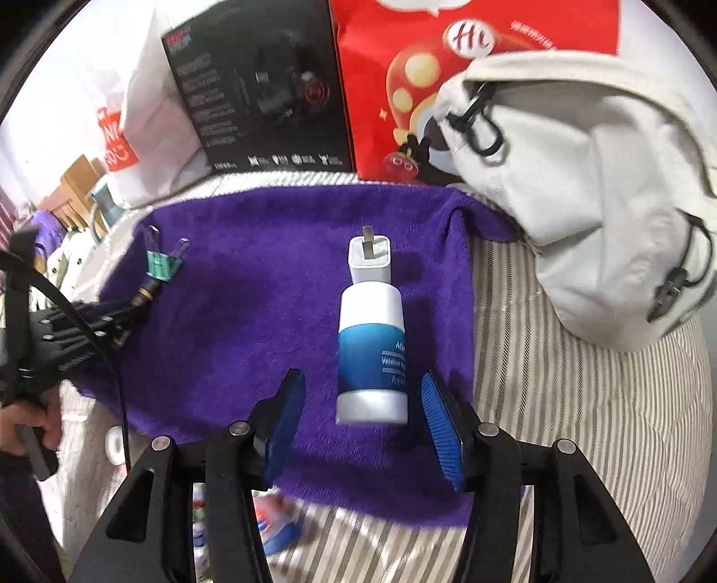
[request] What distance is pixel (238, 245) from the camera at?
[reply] 9.0 inches
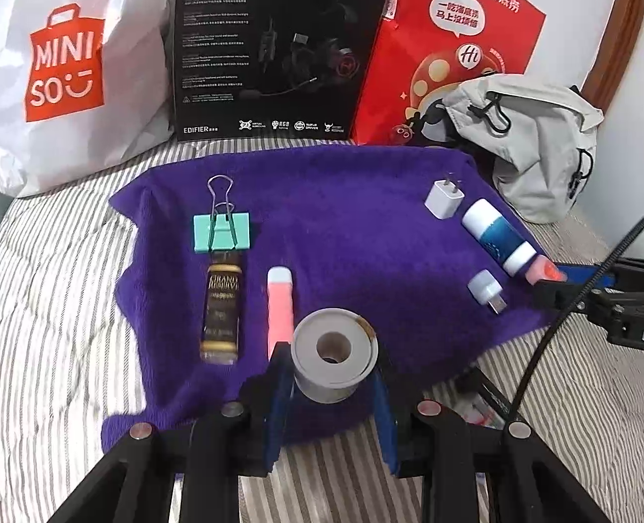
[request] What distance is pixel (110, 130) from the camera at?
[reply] 8.7 inches
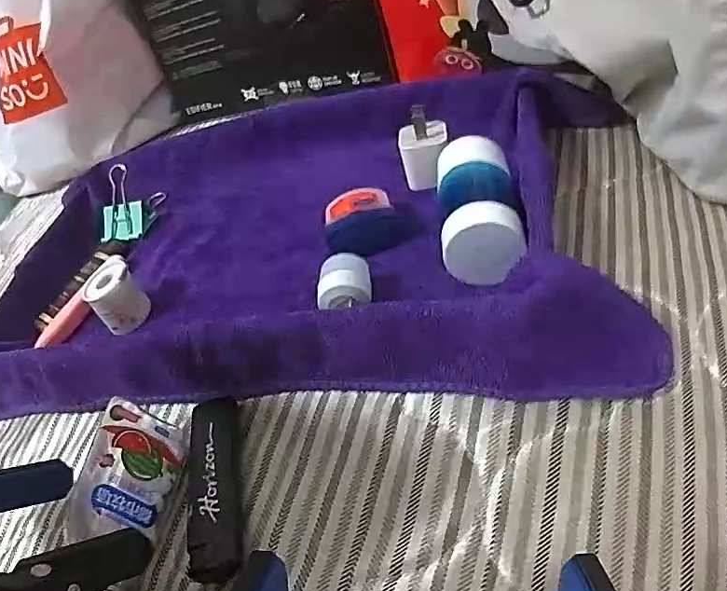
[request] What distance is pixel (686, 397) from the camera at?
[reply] 7.3 inches
